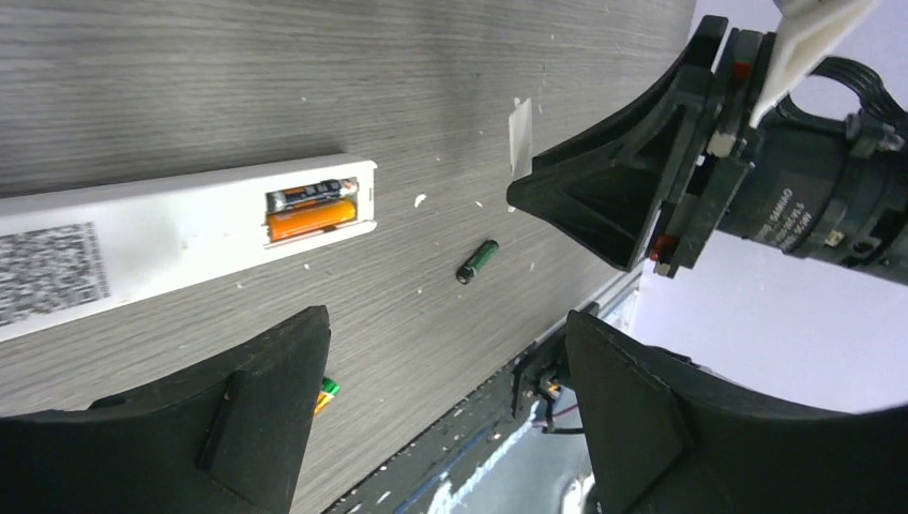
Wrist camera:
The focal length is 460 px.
Q1. Could you tell me how far to the left or right the remote control at [182, 230] is from the fingers? Give it in mm.
A1. 89 mm left

Q2. Check whether the end effector's approach axis comes within 30 mm of the dark battery at [311, 194].
A2. No

Q3. Given the gripper's current pointing direction, how far ahead of the fingertips is the remote control at [182, 230]? Give it in mm.
A3. About 25 mm

